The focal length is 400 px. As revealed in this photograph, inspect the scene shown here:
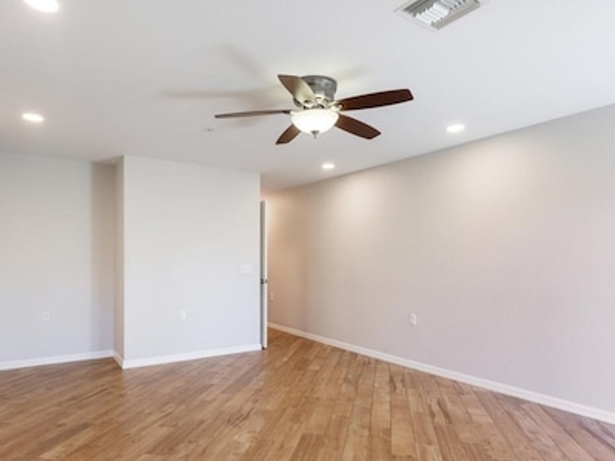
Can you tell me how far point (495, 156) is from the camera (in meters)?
4.26

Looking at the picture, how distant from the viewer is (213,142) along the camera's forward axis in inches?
168

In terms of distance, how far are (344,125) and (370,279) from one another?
2.90 metres

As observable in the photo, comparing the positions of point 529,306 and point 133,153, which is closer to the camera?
point 529,306

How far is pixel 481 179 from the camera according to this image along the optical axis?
14.3 ft

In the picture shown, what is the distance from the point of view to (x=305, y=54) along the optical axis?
8.21 ft

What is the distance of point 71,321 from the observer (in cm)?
491

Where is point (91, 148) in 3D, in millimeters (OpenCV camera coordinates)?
(-2419, -895, 4492)

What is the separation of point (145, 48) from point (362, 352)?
4518mm

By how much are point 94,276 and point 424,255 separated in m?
4.19

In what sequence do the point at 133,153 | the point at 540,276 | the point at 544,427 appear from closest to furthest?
the point at 544,427 → the point at 540,276 → the point at 133,153

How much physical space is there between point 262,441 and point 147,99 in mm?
2718

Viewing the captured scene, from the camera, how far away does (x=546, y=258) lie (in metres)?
3.79

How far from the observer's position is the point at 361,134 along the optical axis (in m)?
3.28

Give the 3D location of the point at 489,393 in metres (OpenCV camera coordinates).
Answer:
(1.81, 1.65, 3.95)

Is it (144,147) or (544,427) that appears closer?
(544,427)

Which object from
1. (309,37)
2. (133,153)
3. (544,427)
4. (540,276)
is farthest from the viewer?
(133,153)

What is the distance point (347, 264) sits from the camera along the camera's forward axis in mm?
5911

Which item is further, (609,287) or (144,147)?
(144,147)

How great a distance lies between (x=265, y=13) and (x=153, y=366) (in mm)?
4093

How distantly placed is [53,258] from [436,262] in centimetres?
465

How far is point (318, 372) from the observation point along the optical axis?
4.63 m

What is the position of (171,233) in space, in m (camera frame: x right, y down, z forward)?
(-1.72, 0.06, 5.01)
